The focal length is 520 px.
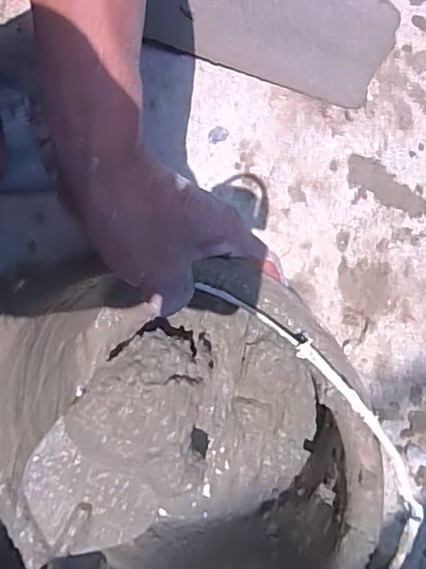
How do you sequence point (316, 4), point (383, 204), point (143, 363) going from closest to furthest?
point (143, 363)
point (316, 4)
point (383, 204)

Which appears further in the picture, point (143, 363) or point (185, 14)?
point (185, 14)

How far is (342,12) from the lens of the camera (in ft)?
1.53

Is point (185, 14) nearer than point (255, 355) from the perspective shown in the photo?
No

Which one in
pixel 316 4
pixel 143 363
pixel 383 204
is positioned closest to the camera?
pixel 143 363

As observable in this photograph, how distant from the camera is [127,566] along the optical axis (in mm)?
417

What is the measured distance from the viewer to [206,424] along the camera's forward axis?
443 millimetres

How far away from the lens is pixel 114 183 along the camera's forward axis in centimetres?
24.4

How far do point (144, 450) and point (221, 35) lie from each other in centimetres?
38.8

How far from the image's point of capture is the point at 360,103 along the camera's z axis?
52.0 centimetres

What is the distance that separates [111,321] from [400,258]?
0.28 metres

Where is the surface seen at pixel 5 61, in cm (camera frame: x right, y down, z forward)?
(-23.0, -24.6, 53.8)

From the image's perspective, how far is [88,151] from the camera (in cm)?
24.2

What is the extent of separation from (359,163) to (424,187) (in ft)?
0.24

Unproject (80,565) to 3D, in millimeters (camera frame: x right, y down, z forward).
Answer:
(-82, 166, 402)

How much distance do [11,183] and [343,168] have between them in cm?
33.4

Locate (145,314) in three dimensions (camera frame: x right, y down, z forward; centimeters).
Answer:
(-5.2, 1.6, 43.0)

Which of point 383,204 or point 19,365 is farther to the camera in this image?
point 383,204

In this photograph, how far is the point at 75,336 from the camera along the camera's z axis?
424 mm

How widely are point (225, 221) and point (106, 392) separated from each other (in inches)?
6.08

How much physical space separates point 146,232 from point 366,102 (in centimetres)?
37.7

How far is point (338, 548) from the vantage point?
0.34 metres

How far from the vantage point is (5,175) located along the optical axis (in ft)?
1.66
